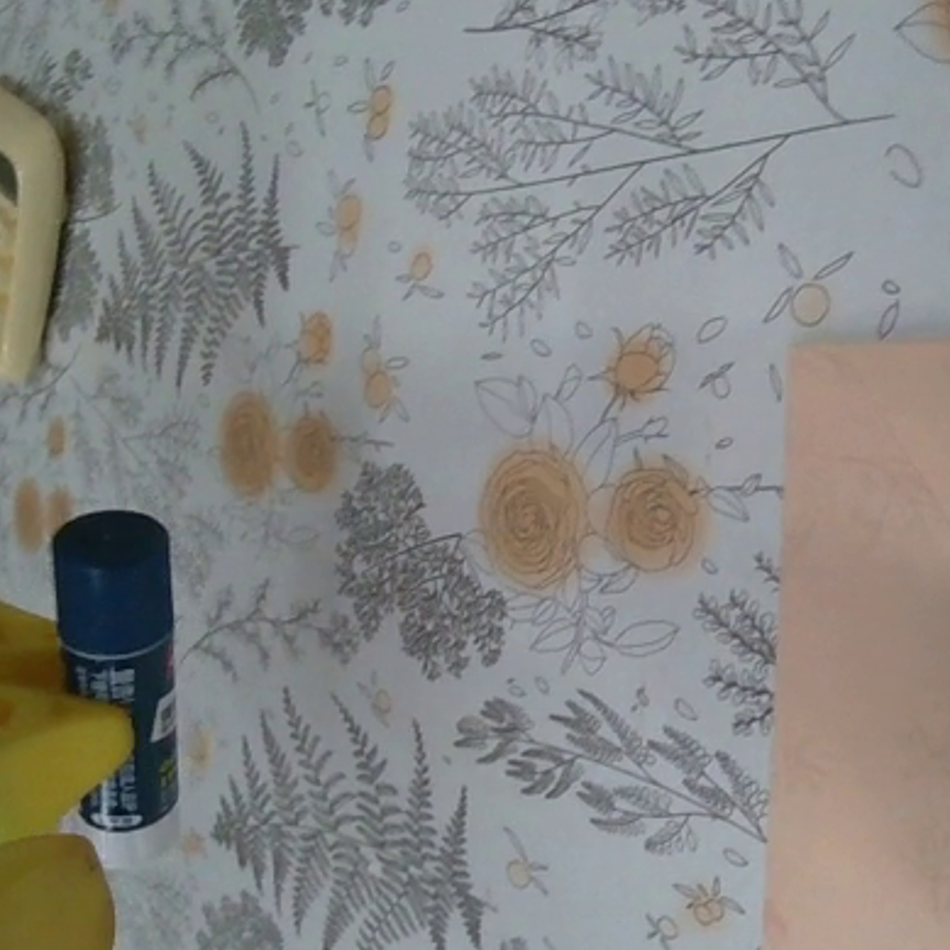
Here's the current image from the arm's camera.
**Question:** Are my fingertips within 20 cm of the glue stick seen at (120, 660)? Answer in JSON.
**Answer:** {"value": true}

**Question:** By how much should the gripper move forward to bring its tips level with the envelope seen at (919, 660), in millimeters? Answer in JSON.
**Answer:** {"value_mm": 97}

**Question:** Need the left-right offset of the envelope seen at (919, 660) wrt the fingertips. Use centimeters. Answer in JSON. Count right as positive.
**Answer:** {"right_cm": 7.2}

